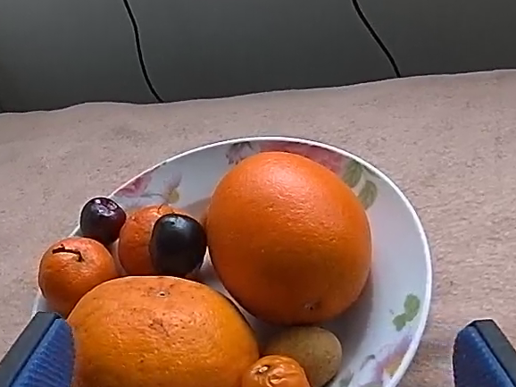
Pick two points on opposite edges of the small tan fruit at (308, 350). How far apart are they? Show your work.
Actual size ≈ 2.6 cm
Opposite edges: (280, 330), (337, 371)
Size in the image = √((337 − 280)² + (371 − 330)²) = 70 px
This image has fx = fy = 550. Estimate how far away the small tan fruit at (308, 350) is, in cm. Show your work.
Depth = focal length × actual size / size in the image = 550 × 2.6 / 70 = 20.4 cm
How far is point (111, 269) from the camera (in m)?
0.24
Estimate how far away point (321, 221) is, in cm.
19.6
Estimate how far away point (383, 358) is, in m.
0.19
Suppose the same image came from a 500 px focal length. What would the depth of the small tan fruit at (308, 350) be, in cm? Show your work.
Depth = focal length × actual size / size in the image = 500 × 2.6 / 70 = 18.6 cm
